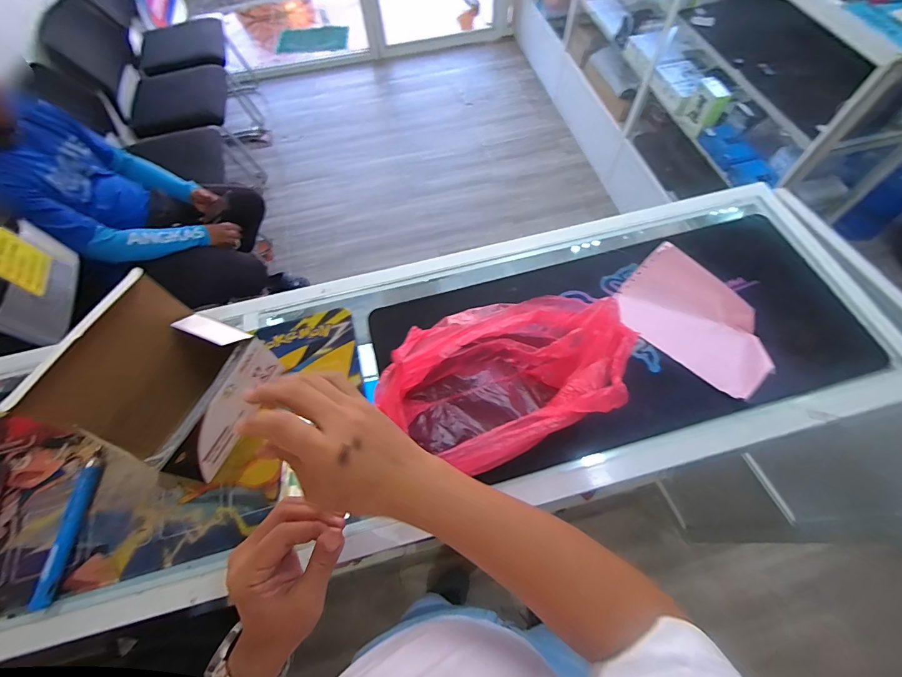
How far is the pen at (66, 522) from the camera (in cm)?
49.1
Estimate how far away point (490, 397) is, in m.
0.448
